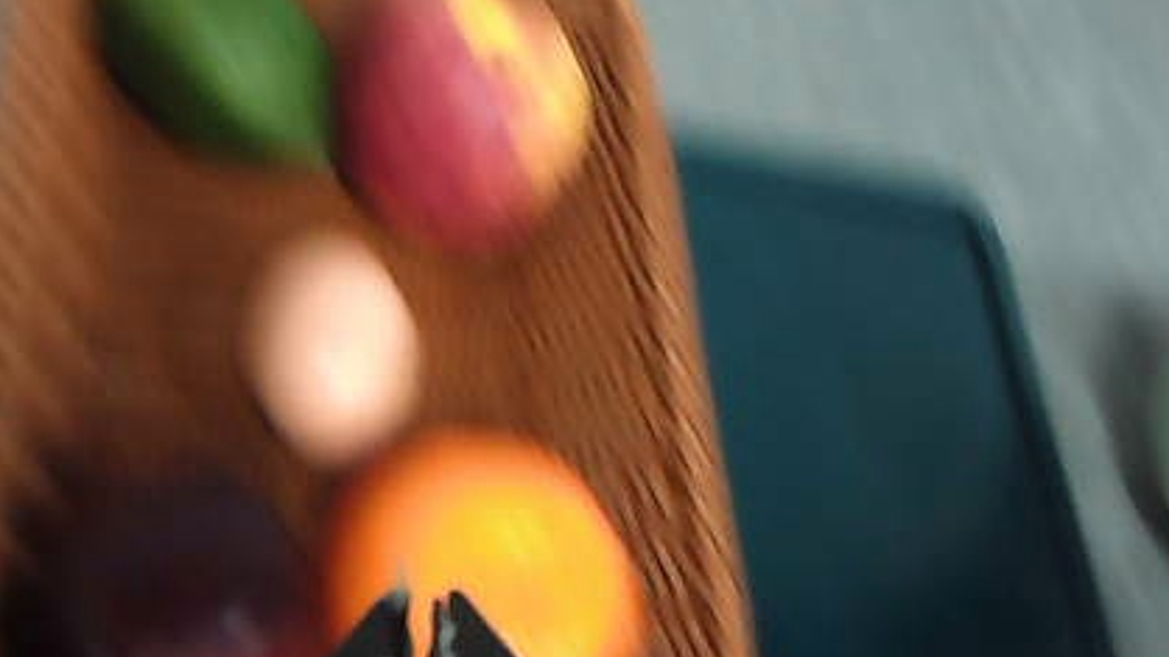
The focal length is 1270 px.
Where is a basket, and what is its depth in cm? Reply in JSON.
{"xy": [107, 247], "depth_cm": 36.6}
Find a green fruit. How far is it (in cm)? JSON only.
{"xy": [213, 48], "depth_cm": 35.4}
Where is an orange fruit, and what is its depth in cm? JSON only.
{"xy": [482, 513], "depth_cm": 30.3}
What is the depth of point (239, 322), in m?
0.372
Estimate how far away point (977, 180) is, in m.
0.538
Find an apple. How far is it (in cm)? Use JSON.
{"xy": [462, 90], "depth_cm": 35.3}
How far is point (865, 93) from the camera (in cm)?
53.9
